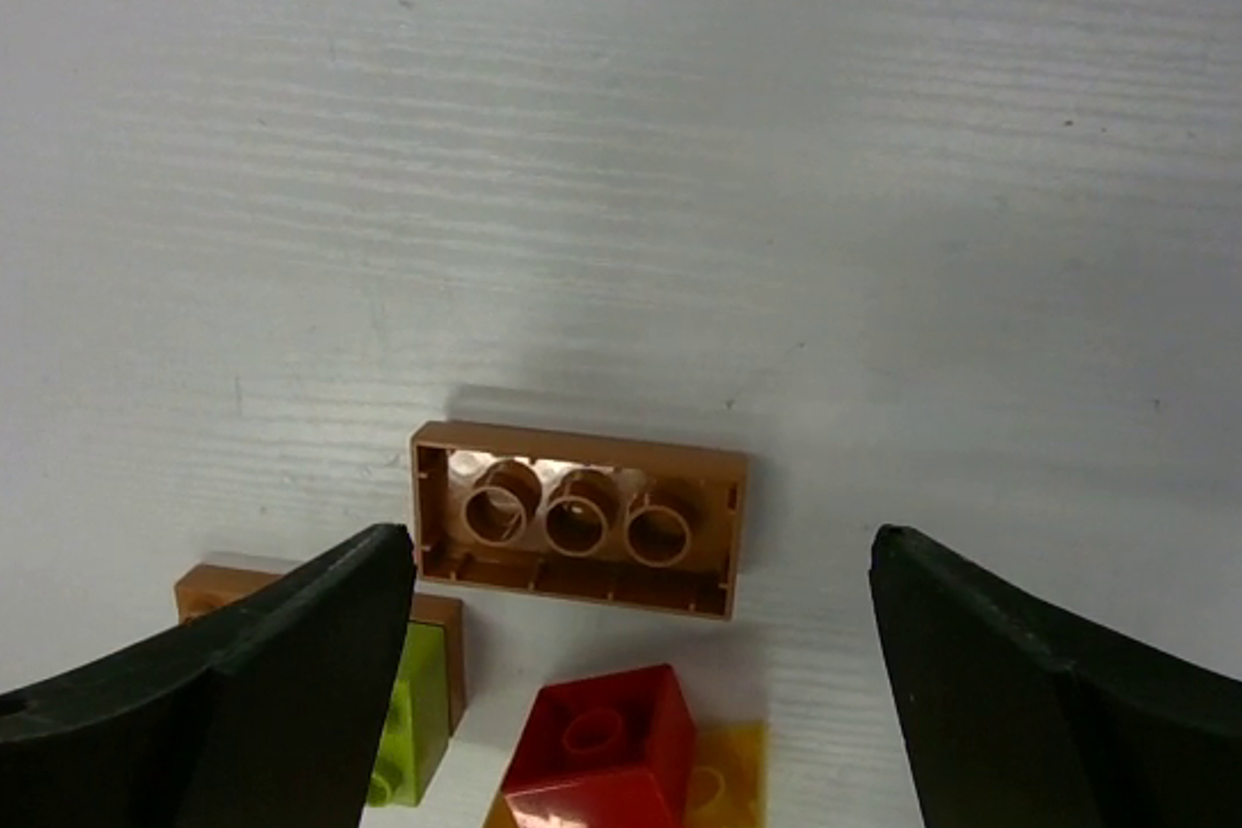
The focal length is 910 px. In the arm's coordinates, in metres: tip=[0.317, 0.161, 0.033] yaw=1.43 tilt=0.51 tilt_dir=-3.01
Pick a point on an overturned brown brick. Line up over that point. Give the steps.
Overturned brown brick: at (579, 520)
Where the gripper would land: (654, 493)
Gap right in the picture ≈ -0.016 m
Gap up in the picture ≈ -0.008 m
Picture right, in the arm's axes = (cos(yaw), sin(yaw)) = (cos(1.43), sin(1.43)) = (0.140, 0.990)
Picture up, in the arm's axes = (-sin(yaw), cos(yaw)) = (-0.990, 0.140)
Move = gap right × picture right + gap up × picture up = -0.016 × (0.140, 0.990) + (-0.008) × (-0.990, 0.140) = (0.006, -0.017) m
Target = tip + move = (0.317, 0.161) + (0.006, -0.017) = (0.323, 0.144) m
Length of the move = √(0.006² + (-0.017)²) = 0.018 m
Lined up before moving (within 0.02 m)? 0.018 < 0.02, so yes
